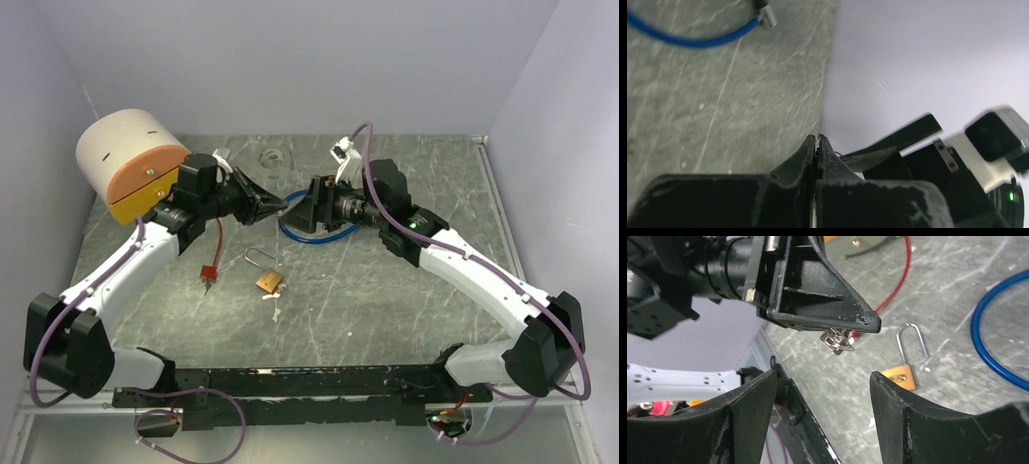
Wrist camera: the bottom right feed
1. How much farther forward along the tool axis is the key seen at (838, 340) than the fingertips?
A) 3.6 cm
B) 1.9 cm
A
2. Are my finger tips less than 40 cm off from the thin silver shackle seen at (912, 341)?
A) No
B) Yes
B
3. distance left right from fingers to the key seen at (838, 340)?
1.1 cm right
